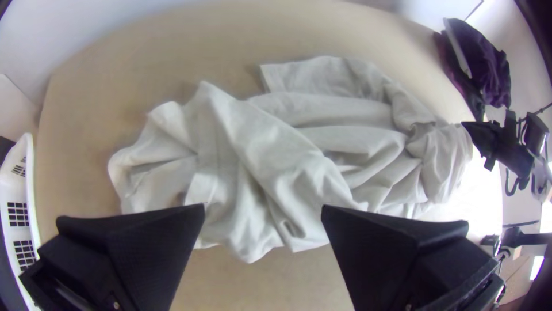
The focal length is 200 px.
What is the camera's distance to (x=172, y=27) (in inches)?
10.09

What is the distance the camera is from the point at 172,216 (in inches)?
2.87

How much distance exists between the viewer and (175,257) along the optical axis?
0.07 meters

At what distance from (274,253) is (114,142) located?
24.4 cm

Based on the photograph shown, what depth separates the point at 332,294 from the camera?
19.4 cm

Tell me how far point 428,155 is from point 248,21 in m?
0.33

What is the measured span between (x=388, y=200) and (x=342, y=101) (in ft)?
0.45

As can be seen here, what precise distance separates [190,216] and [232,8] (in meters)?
0.35

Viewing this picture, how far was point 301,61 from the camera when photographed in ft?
0.81

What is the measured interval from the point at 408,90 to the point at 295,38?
0.730 ft

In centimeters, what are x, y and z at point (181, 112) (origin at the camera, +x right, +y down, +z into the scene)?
(-9.1, -5.3, 20.7)

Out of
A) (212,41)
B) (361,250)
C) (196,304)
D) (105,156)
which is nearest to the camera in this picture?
(361,250)

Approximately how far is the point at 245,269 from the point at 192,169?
122 millimetres

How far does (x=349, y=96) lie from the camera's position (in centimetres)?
24.7

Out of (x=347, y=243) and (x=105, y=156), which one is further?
(x=105, y=156)

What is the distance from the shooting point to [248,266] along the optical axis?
195 millimetres

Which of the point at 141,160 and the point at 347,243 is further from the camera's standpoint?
the point at 141,160

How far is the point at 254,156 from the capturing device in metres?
0.17

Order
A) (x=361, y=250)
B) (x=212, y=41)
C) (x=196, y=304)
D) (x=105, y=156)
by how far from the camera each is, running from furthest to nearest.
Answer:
(x=212, y=41)
(x=105, y=156)
(x=196, y=304)
(x=361, y=250)

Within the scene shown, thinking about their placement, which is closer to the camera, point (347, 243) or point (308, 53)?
point (347, 243)

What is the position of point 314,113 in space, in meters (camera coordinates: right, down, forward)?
(0.061, -0.053, 0.223)

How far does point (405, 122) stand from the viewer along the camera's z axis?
0.672 ft

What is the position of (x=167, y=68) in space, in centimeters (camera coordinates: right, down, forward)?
(-13.4, -12.9, 23.8)
